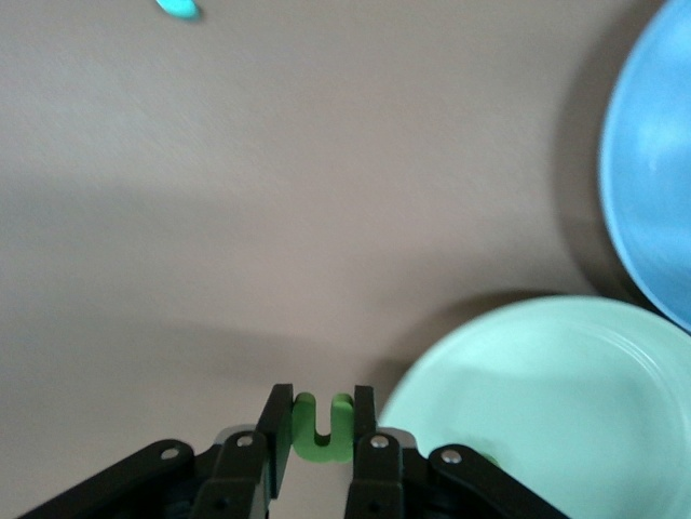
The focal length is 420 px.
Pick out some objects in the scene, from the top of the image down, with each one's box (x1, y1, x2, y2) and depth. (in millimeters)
1. turquoise plastic object: [600, 0, 691, 331], 215 mm
2. turquoise plastic object: [379, 296, 691, 519], 236 mm

